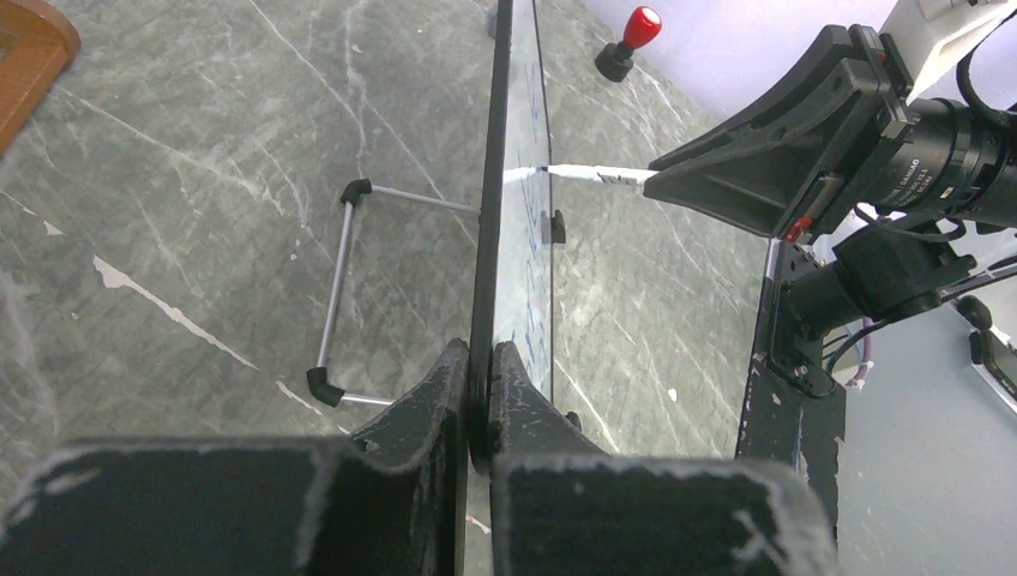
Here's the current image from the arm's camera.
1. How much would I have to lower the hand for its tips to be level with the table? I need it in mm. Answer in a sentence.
The tool tip's height over the table is 173 mm.
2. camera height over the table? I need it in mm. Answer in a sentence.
The camera is 299 mm above the table.
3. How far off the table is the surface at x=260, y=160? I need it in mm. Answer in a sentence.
The surface at x=260, y=160 is 0 mm above the table.
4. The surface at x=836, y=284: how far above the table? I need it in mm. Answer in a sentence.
The surface at x=836, y=284 is 67 mm above the table.
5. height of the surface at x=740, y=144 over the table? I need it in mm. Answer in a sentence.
Relative to the table, the height of the surface at x=740, y=144 is 177 mm.
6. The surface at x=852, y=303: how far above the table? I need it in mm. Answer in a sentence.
Relative to the table, the height of the surface at x=852, y=303 is 73 mm.
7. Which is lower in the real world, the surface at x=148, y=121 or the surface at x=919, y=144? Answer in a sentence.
Of the surface at x=148, y=121 and the surface at x=919, y=144, the surface at x=148, y=121 is lower.
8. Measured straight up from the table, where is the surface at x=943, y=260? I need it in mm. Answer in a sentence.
Relative to the table, the height of the surface at x=943, y=260 is 152 mm.
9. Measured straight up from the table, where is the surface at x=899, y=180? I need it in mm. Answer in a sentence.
The surface at x=899, y=180 is 213 mm above the table.
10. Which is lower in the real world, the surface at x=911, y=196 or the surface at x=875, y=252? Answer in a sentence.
The one that's lower is the surface at x=875, y=252.
